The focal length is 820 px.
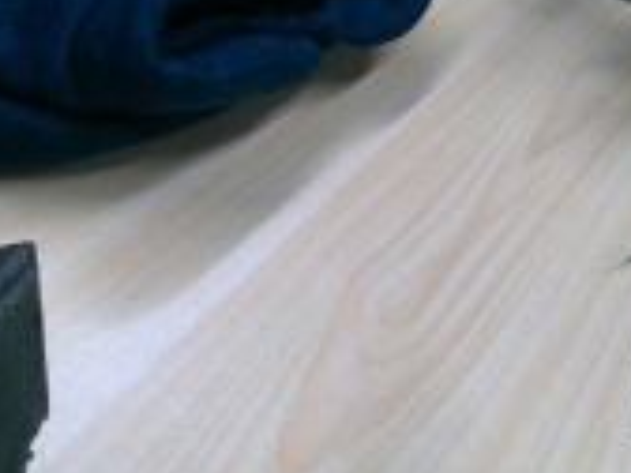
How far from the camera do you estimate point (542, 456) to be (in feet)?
0.61

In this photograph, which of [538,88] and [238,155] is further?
[538,88]

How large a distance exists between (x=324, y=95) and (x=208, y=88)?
8.7 cm

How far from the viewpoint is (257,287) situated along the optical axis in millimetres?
201

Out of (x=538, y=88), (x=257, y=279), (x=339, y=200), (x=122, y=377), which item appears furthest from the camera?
(x=538, y=88)

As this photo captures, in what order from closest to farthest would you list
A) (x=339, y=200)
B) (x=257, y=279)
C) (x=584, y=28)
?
(x=257, y=279) < (x=339, y=200) < (x=584, y=28)

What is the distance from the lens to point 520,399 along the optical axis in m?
0.20

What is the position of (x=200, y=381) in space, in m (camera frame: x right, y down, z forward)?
(-0.025, 0.032, 0.178)

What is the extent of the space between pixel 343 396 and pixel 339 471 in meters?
0.02

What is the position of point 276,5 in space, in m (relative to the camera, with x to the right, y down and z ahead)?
(-0.012, -0.067, 0.236)

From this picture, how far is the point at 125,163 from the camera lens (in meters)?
0.22

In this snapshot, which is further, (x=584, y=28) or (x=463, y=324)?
(x=584, y=28)

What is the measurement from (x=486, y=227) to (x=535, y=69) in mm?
106

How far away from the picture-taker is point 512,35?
337 millimetres

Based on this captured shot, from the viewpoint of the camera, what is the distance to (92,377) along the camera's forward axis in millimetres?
171

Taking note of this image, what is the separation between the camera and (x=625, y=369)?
0.21 metres

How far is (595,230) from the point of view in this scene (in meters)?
0.25

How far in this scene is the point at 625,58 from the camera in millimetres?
347

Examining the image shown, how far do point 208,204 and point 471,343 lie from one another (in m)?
0.08

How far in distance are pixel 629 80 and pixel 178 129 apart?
0.648 feet

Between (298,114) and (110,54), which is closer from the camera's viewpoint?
(110,54)

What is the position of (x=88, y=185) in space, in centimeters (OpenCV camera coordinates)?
(-6.0, -1.3, 21.1)

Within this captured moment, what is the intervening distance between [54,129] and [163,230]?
0.122 feet
